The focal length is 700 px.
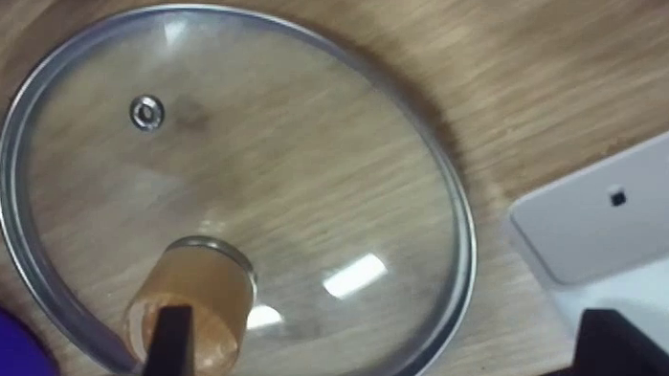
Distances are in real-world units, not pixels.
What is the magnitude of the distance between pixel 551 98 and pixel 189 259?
11.4 cm

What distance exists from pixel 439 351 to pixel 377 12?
0.117 m

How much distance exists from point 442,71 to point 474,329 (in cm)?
9.6

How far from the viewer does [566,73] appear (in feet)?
0.666

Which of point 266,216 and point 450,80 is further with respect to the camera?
point 266,216

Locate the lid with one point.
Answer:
(258, 168)

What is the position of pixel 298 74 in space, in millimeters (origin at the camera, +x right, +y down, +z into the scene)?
(-11, -34, 214)

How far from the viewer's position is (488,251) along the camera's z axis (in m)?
0.234

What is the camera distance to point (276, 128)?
0.223 meters

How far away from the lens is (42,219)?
0.843 feet

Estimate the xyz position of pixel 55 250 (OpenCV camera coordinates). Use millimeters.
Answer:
(-109, 24, 264)

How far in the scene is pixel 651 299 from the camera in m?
0.167

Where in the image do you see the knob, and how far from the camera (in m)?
[211, 281], 0.203 m

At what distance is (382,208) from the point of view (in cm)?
23.1

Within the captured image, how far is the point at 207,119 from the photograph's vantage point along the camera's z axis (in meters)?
0.226

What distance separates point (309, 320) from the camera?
0.852 ft

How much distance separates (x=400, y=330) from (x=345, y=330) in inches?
0.80

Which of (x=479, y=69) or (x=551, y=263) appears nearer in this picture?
(x=551, y=263)

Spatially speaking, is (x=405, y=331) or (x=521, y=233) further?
(x=405, y=331)
